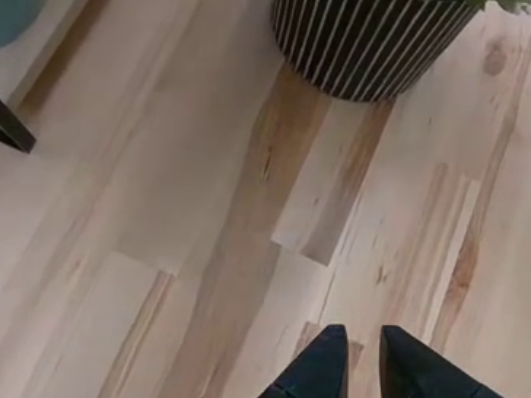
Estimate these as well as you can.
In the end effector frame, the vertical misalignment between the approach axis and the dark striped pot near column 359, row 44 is 3.3 in up.
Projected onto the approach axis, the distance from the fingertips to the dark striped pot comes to 8.6 in.
